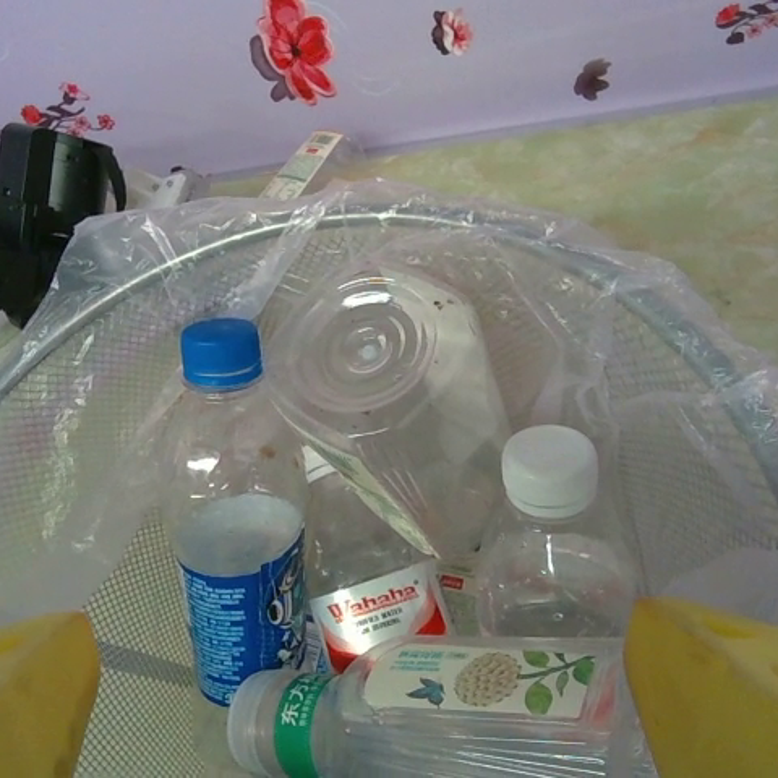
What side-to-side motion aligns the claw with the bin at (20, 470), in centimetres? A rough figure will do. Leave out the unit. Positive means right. -12
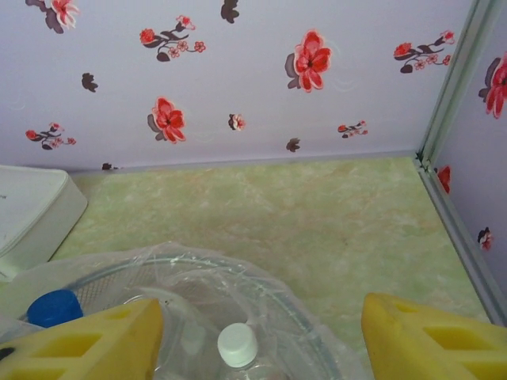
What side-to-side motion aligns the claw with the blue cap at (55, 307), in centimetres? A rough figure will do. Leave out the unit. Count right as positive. -14
